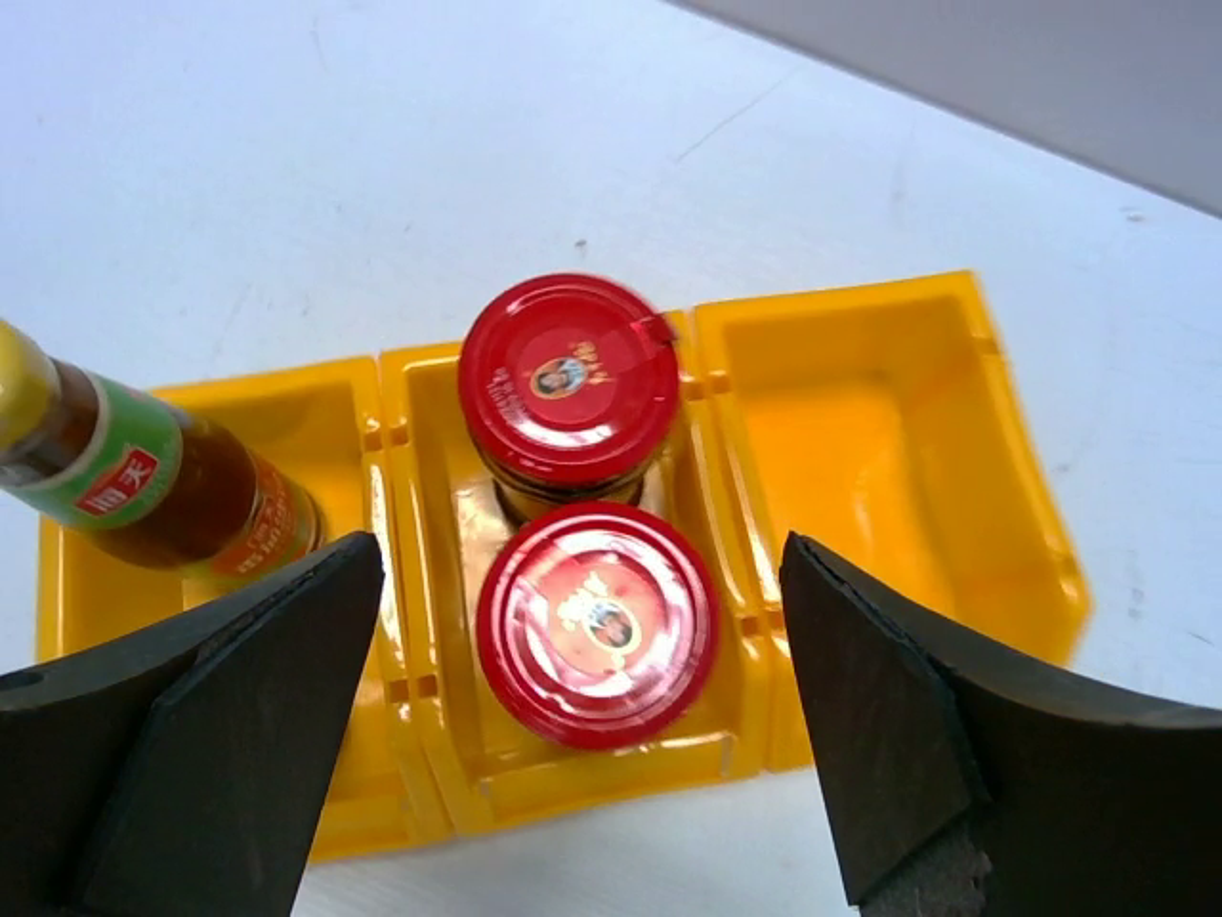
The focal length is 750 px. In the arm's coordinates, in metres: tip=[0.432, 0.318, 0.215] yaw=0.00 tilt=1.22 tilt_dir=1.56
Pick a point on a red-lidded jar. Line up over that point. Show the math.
Red-lidded jar: at (596, 619)
Spot straight below the gripper: (579, 596)
Offset right in the picture ≈ 0.005 m
Offset up in the picture ≈ -0.006 m
Picture right, in the arm's axes = (cos(yaw), sin(yaw)) = (cos(0.00), sin(0.00)) = (1.000, 0.000)
Picture up, in the arm's axes = (-sin(yaw), cos(yaw)) = (0.000, 1.000)
Move = offset right * picture right + offset up * picture up = 0.005 * (1.000, 0.000) + (-0.006) * (0.000, 1.000) = (0.005, -0.006) m
Goal = tip + move = (0.432, 0.318) + (0.005, -0.006) = (0.437, 0.312) m
Distance to move = sqrt(0.005^2 + (-0.006)^2) = 0.008 m
Lined up before the move (within 0.02 m)? 0.008 < 0.02, so yes
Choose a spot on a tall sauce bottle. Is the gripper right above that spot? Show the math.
Tall sauce bottle: at (121, 467)
Spot straight below the gripper: (579, 596)
Offset right in the picture ≈ -0.120 m
Offset up in the picture ≈ 0.029 m
Picture right, in the arm's axes = (cos(yaw), sin(yaw)) = (cos(0.00), sin(0.00)) = (1.000, 0.000)
Picture up, in the arm's axes = (-sin(yaw), cos(yaw)) = (0.000, 1.000)
Move = offset right * picture right + offset up * picture up = -0.120 * (1.000, 0.000) + 0.029 * (0.000, 1.000) = (-0.120, 0.029) m
Goal = tip + move = (0.432, 0.318) + (-0.120, 0.029) = (0.312, 0.347) m
Distance to move = sqrt((-0.120)^2 + 0.029^2) = 0.123 m
Lined up (within 0.02 m)? 0.123 >= 0.02, so no
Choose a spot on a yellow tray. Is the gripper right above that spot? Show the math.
Yellow tray: at (850, 419)
Spot straight below the gripper: (579, 596)
Offset right in the picture ≈ 0.129 m
Offset up in the picture ≈ 0.109 m
Picture right, in the arm's axes = (cos(yaw), sin(yaw)) = (cos(0.00), sin(0.00)) = (1.000, 0.000)
Picture up, in the arm's axes = (-sin(yaw), cos(yaw)) = (0.000, 1.000)
Move = offset right * picture right + offset up * picture up = 0.129 * (1.000, 0.000) + 0.109 * (0.000, 1.000) = (0.129, 0.109) m
Goal = tip + move = (0.432, 0.318) + (0.129, 0.109) = (0.561, 0.427) m
Distance to move = sqrt(0.129^2 + 0.109^2) = 0.169 m
Lined up (within 0.02 m)? 0.169 >= 0.02, so no
